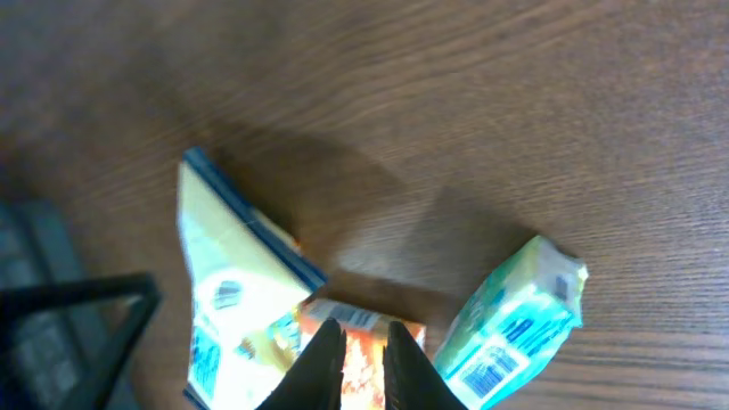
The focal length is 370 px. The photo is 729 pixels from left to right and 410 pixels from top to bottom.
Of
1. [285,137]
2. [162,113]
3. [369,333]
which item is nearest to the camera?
[369,333]

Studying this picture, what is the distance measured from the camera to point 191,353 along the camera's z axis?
0.30 metres

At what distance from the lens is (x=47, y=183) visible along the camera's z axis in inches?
15.56

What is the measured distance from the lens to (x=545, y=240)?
168mm

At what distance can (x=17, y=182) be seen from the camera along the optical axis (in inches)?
16.95

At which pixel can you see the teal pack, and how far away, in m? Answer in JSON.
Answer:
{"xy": [514, 325], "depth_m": 0.135}

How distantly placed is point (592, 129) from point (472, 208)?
0.06 metres

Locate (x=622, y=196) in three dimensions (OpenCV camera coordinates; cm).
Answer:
(10.9, -0.3, 15.2)

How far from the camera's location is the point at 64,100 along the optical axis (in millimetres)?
340

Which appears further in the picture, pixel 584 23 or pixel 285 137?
pixel 285 137

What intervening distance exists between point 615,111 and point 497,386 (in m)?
0.12

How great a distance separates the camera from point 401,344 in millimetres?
78

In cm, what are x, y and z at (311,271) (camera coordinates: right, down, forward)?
(-2.6, 3.6, 19.5)

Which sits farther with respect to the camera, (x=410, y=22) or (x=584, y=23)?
(x=410, y=22)

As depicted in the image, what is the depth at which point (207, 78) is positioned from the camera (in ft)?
0.81

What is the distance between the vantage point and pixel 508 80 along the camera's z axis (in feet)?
0.53

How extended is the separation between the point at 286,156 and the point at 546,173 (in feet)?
0.48

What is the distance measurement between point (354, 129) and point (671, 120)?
13.8 cm

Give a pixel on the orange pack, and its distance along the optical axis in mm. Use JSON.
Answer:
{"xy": [354, 313], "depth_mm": 220}
